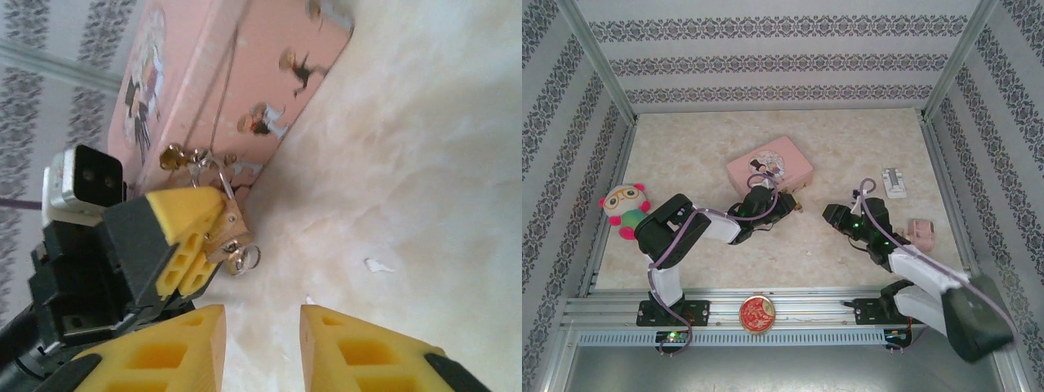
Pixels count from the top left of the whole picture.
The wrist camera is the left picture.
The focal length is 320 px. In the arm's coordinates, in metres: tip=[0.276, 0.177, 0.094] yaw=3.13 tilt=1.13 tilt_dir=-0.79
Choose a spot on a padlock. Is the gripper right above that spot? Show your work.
Padlock: pixel (234, 228)
Going straight down, the gripper lands at: (425, 304)
Offset right in the picture ≈ -0.068 m
Offset up in the picture ≈ 0.037 m
Picture right, in the arm's axes = (cos(yaw), sin(yaw)) = (cos(3.13), sin(3.13)) = (-1.000, 0.012)
Picture up, in the arm's axes = (-sin(yaw), cos(yaw)) = (-0.012, -1.000)
Move = offset right * picture right + offset up * picture up = -0.068 * (-1.000, 0.012) + 0.037 * (-0.012, -1.000) = (0.068, -0.038) m
New position = tip + move = (0.276, 0.177) + (0.068, -0.038) = (0.344, 0.139) m
Distance to move = sqrt(0.068^2 + (-0.038)^2) = 0.078 m
Lined up (within 0.02 m)? 0.078 >= 0.02, so no
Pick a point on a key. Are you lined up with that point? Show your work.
Key: pixel (242, 258)
Going straight down, the gripper lands at: (425, 304)
Offset right in the picture ≈ -0.066 m
Offset up in the picture ≈ 0.021 m
Picture right, in the arm's axes = (cos(yaw), sin(yaw)) = (cos(3.13), sin(3.13)) = (-1.000, 0.012)
Picture up, in the arm's axes = (-sin(yaw), cos(yaw)) = (-0.012, -1.000)
Move = offset right * picture right + offset up * picture up = -0.066 * (-1.000, 0.012) + 0.021 * (-0.012, -1.000) = (0.066, -0.022) m
New position = tip + move = (0.276, 0.177) + (0.066, -0.022) = (0.342, 0.155) m
Distance to move = sqrt(0.066^2 + (-0.022)^2) = 0.070 m
Lined up (within 0.02 m)? 0.070 >= 0.02, so no
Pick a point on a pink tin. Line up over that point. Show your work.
Pink tin: pixel (246, 74)
Going straight down, the gripper lands at: (425, 304)
Offset right in the picture ≈ -0.057 m
Offset up in the picture ≈ 0.125 m
Picture right, in the arm's axes = (cos(yaw), sin(yaw)) = (cos(3.13), sin(3.13)) = (-1.000, 0.012)
Picture up, in the arm's axes = (-sin(yaw), cos(yaw)) = (-0.012, -1.000)
Move = offset right * picture right + offset up * picture up = -0.057 * (-1.000, 0.012) + 0.125 * (-0.012, -1.000) = (0.056, -0.126) m
New position = tip + move = (0.276, 0.177) + (0.056, -0.126) = (0.332, 0.051) m
Distance to move = sqrt(0.056^2 + (-0.126)^2) = 0.138 m
Lined up already (within 0.02 m)? 0.138 >= 0.02, so no
